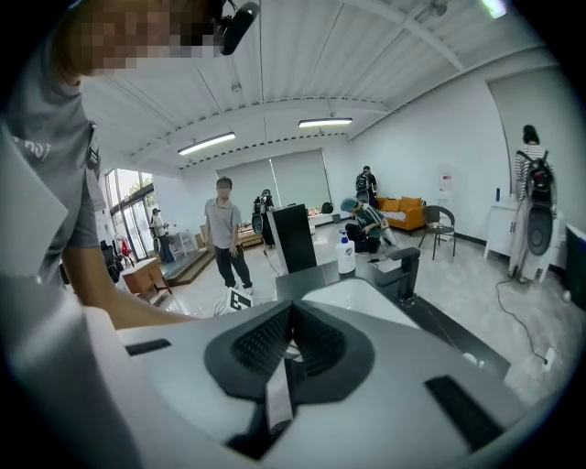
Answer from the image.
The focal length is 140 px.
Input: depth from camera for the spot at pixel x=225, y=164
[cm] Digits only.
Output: 366.2
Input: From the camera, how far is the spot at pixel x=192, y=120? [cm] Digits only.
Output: 158.3
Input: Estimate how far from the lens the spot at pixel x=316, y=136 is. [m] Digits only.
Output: 3.813
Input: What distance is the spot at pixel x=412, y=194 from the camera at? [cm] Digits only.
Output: 246.3
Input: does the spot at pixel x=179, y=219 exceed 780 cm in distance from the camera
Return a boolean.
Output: false
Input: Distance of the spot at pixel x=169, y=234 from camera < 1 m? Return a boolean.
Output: false
